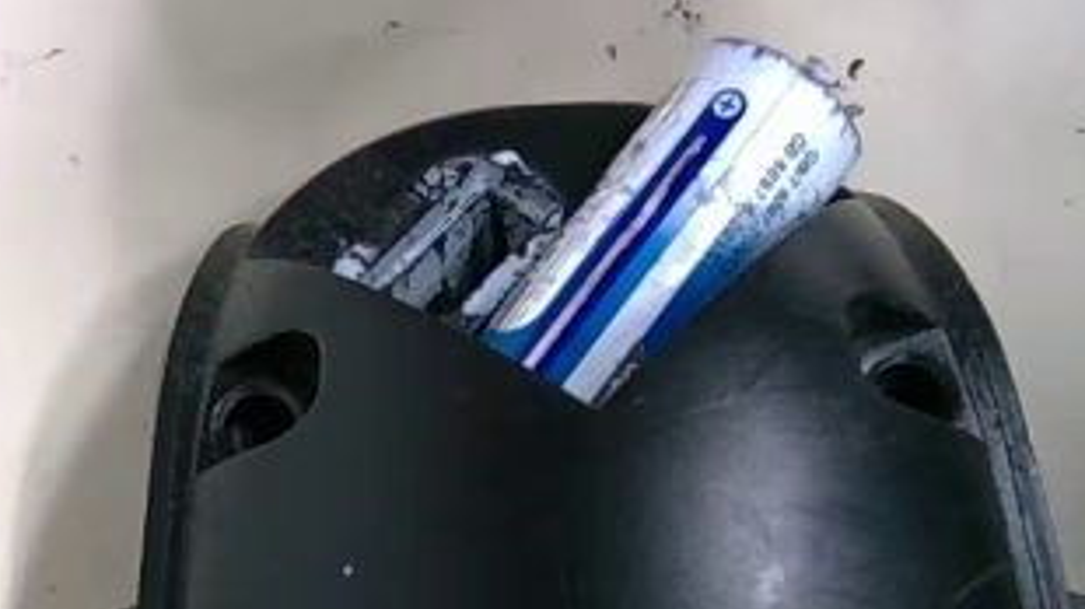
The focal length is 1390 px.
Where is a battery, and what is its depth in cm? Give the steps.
Location: (677, 222)
Edges: (613, 163), (733, 275)
Size in pixels = √((733 − 613)² + (275 − 163)²) = 164 px
Real size ≈ 1.1 cm
Depth = focal length × real size ÷ size in pixels = 1390 × 1.1 ÷ 164 = 9.3 cm
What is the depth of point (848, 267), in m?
0.09
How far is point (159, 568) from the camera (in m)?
0.09
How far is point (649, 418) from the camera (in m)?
0.08
